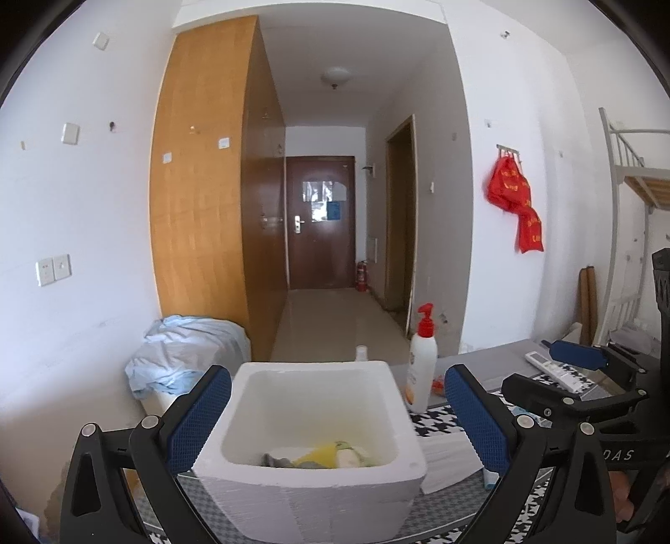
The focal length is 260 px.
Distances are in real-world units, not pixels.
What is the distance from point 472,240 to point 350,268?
2721mm

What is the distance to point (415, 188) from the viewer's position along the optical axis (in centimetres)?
200.1

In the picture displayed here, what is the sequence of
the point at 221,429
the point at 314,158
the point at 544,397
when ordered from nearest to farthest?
the point at 544,397
the point at 221,429
the point at 314,158

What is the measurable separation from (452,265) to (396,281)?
4.499 ft

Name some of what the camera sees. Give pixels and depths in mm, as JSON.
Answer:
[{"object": "white foam box", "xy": [310, 460], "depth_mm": 272}]

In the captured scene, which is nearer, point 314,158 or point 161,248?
point 161,248

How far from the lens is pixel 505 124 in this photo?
44.04 inches

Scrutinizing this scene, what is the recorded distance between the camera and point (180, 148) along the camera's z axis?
1.084 m

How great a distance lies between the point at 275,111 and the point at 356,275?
261.8 centimetres

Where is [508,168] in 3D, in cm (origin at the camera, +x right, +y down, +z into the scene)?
(100.1, -71.3, 113.0)

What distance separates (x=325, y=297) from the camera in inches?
141.45

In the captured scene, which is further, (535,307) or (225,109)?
(535,307)

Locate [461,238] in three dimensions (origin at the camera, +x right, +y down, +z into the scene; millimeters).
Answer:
(758, -322, 1417)

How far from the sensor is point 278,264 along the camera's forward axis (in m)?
2.797

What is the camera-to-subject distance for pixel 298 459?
0.289m

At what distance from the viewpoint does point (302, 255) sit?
382.8 cm

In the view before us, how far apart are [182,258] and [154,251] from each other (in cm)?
20.6

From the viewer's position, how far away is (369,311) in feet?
9.988
